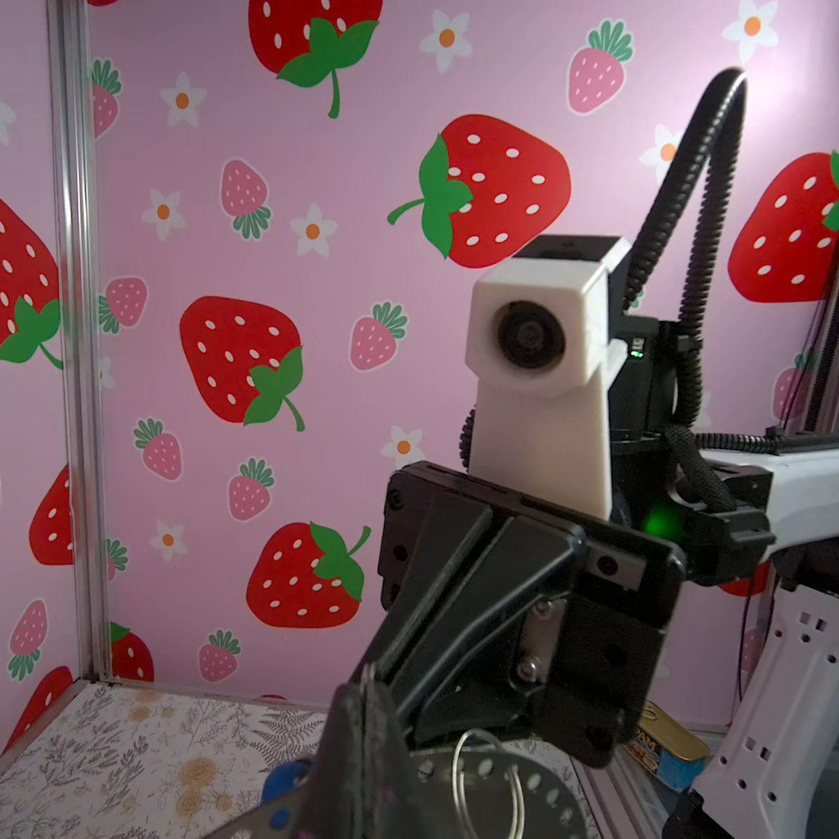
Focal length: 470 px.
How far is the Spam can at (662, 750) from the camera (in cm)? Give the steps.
Real size ≈ 7.1 cm
Edges: (648, 770), (682, 726)
Size in pixels = √((682 − 648)² + (770 − 726)²) = 56 px
Distance = focal length × real size / size in pixels = 470 × 7.1 / 56 = 59.6 cm
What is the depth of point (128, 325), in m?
0.69
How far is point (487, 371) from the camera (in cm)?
14.9
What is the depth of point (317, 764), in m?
0.07
